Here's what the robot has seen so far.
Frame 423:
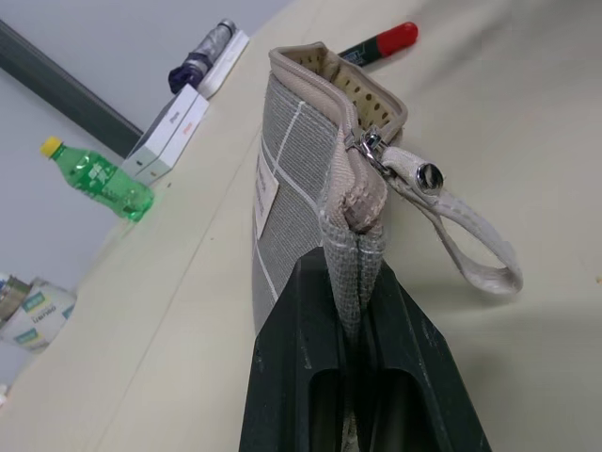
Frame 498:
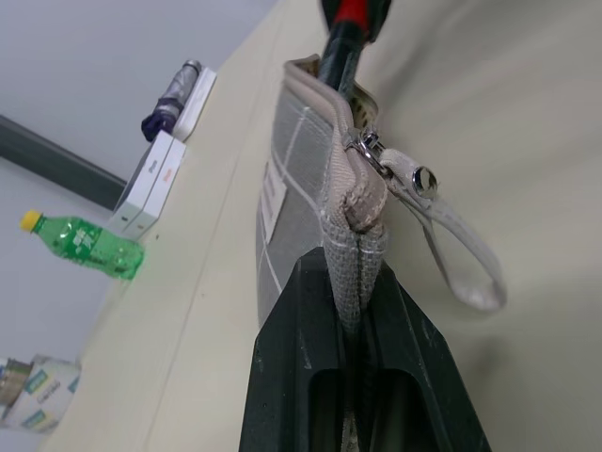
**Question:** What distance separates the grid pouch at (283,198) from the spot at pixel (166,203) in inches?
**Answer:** 18.6 inches.

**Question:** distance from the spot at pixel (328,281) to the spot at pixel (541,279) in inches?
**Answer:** 3.1 inches.

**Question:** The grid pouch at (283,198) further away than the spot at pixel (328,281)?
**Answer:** Yes.

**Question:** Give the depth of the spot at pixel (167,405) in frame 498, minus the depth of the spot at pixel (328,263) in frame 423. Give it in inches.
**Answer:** 8.0 inches.

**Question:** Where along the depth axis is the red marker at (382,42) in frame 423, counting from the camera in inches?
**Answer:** 11.5 inches.

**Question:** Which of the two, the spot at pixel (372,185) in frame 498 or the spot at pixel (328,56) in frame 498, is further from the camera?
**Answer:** The spot at pixel (328,56) in frame 498.

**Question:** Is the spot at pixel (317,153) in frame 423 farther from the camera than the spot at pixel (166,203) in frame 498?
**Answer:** No.

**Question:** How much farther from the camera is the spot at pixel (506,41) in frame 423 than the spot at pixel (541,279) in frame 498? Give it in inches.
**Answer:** 3.7 inches.

